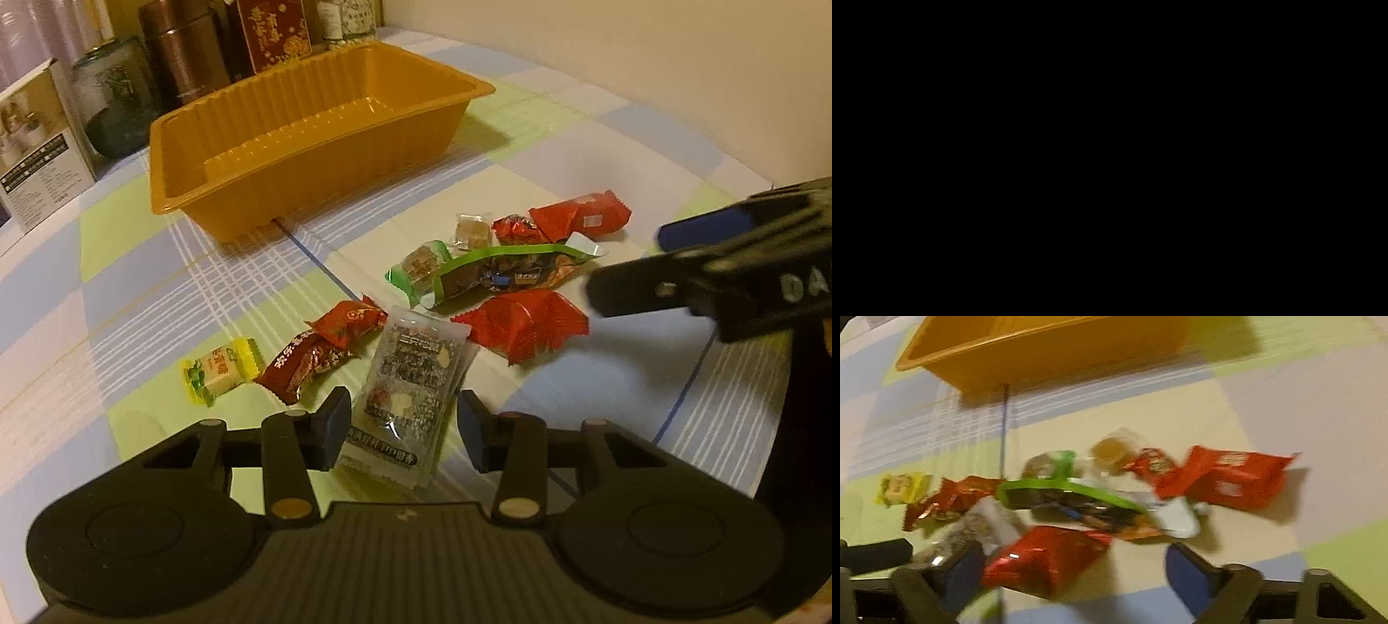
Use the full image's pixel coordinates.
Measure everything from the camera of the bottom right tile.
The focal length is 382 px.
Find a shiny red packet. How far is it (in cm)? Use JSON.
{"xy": [1044, 557], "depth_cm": 16.8}
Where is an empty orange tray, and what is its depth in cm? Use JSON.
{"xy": [1075, 349], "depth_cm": 29.3}
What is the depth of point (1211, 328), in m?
0.300
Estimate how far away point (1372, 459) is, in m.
0.180
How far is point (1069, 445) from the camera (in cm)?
26.5
